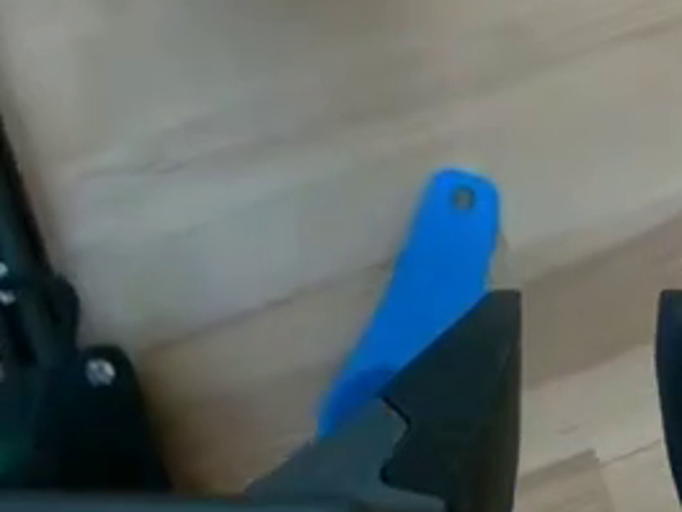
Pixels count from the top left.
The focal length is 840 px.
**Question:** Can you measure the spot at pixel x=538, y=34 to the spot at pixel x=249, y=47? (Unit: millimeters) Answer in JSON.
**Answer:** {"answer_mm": 117}

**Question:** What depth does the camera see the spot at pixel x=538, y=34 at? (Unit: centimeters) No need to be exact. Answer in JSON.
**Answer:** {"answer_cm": 33}

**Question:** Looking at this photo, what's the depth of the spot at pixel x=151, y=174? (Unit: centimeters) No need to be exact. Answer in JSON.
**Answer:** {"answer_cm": 35}

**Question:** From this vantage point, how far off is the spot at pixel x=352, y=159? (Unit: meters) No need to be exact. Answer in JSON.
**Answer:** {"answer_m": 0.34}

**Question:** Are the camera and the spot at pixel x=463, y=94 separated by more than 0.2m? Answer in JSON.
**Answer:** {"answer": true}

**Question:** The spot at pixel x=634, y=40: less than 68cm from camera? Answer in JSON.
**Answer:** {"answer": true}

